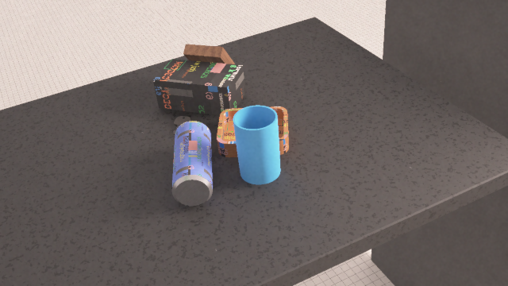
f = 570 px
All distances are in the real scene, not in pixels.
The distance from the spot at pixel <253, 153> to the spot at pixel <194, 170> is 3.2 inches.
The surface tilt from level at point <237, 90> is 90°.
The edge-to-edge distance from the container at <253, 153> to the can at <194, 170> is 1.5 inches.
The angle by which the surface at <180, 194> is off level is 90°.
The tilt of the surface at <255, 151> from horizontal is 90°.
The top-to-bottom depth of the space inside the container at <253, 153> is 3.5 inches.
